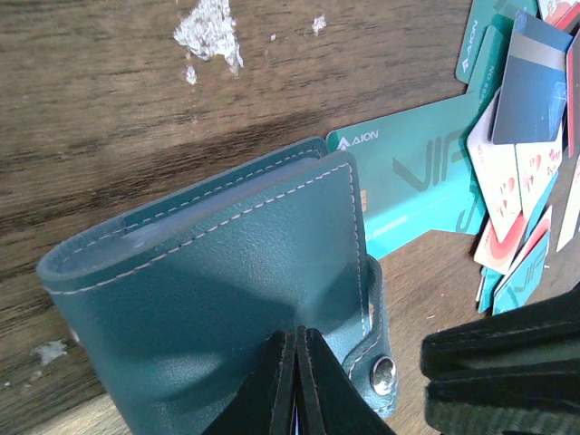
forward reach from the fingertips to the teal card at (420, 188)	6 cm.
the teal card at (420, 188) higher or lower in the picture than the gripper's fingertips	Higher.
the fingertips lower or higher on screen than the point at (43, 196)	Lower.
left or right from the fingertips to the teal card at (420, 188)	Right.
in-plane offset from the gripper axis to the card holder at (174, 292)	2 cm left / 3 cm up.
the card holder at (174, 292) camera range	7 cm.
